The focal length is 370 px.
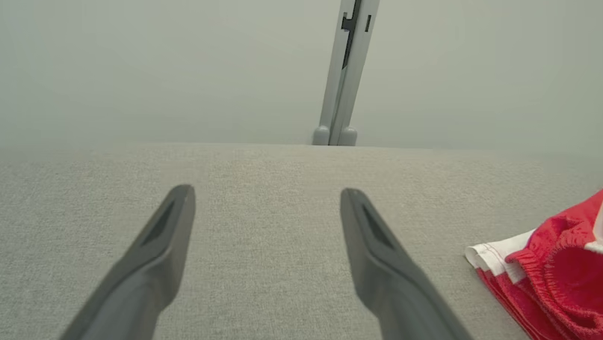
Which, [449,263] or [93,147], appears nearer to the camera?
[449,263]

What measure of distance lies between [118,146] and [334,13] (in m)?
0.547

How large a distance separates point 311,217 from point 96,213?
8.20 inches

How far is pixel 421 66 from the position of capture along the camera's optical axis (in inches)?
35.02

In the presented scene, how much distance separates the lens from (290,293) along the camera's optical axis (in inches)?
11.05

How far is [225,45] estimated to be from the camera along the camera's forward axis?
2.502 ft

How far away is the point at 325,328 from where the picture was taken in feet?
0.861

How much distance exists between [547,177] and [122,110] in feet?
2.597

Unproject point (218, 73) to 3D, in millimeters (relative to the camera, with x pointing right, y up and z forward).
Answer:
(-181, 213, 788)

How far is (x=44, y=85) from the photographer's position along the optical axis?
28.00 inches

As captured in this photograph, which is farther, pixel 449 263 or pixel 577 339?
pixel 449 263

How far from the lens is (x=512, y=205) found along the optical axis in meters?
0.448

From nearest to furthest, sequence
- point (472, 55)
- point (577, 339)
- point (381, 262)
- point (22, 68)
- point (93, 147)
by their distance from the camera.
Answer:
point (381, 262), point (577, 339), point (93, 147), point (22, 68), point (472, 55)

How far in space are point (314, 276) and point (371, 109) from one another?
2.246ft

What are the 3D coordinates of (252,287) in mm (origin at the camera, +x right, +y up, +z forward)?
(-38, -92, 279)

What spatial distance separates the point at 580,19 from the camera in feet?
2.961

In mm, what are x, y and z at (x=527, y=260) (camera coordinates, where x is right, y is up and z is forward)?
(176, -71, 302)

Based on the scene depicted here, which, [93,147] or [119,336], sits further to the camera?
[93,147]

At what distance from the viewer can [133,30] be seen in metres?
0.703

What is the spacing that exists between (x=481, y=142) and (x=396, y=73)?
0.335 metres

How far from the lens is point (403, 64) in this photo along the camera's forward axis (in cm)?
87.7

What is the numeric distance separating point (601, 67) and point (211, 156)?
104.0 cm

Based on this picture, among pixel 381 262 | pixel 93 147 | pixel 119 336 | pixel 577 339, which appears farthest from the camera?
pixel 93 147
